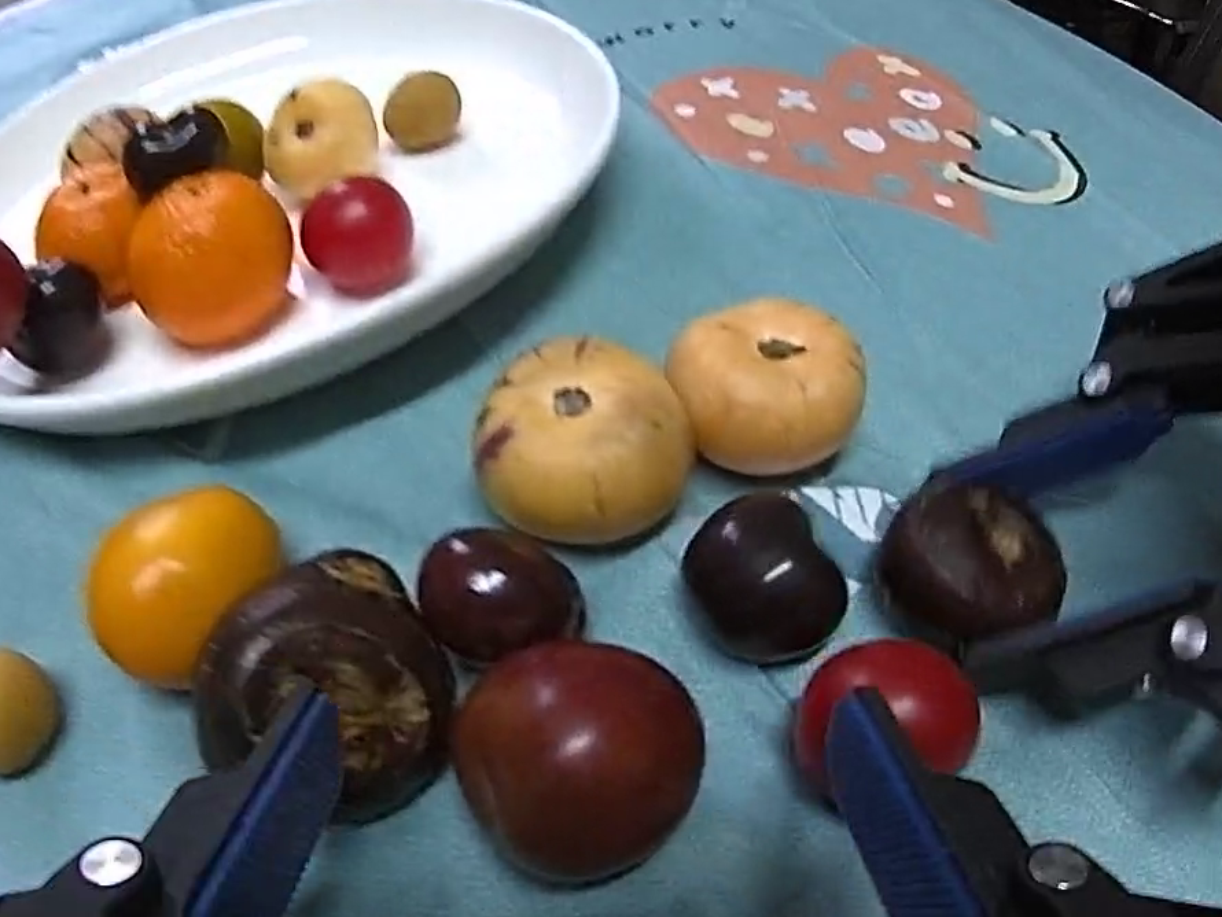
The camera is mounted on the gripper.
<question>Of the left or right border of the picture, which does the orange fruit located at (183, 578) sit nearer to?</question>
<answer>left</answer>
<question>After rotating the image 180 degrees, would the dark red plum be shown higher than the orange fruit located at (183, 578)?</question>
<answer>yes</answer>
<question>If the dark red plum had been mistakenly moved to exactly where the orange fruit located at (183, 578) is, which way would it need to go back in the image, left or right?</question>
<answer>right</answer>
